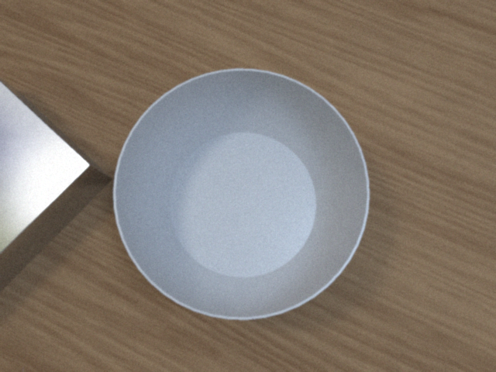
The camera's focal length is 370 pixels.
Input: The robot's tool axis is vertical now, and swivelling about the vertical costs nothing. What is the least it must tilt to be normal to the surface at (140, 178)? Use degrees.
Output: Approx. 74 degrees
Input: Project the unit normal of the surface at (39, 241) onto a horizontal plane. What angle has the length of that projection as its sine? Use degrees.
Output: Approx. 90 degrees
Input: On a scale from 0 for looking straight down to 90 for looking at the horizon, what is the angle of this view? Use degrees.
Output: Approx. 12 degrees
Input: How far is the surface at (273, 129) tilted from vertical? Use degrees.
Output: Approx. 35 degrees
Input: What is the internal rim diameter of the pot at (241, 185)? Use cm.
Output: Approx. 18cm
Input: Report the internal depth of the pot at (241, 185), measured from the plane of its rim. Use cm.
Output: Approx. 7cm
